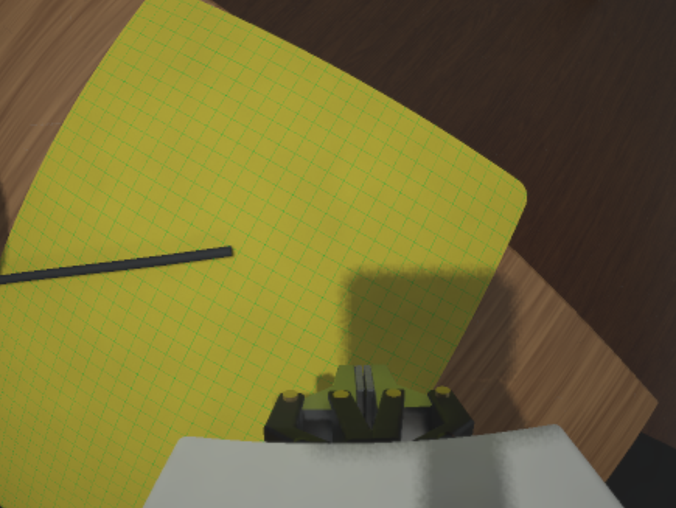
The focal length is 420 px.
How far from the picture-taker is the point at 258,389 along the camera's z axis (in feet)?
0.587

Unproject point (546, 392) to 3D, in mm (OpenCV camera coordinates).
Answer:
(112, 76, 199)

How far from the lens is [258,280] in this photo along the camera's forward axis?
17.8 centimetres

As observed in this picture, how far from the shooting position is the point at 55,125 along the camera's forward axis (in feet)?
0.538

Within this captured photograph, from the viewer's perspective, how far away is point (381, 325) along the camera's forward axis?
0.185m

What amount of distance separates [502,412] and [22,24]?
335 millimetres

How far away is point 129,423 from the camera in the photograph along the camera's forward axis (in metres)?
0.172

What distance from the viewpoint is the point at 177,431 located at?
17.5cm

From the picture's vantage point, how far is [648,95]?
918 millimetres

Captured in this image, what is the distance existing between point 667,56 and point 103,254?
5.004 feet

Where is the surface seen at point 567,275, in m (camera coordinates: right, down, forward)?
(0.546, 0.057, 0.887)

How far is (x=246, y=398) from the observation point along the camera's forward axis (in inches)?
7.02

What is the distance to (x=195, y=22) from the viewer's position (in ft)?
0.557

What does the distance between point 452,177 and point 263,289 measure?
100 millimetres

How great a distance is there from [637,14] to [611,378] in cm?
133.6

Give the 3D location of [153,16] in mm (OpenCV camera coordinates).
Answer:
(-92, -115, 167)
